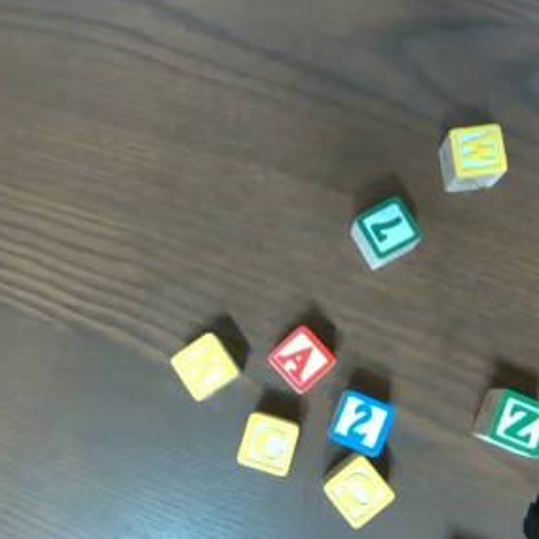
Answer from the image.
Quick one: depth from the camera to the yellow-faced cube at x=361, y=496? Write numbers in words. Thirty-five centimetres
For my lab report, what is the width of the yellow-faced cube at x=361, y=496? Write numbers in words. Three centimetres
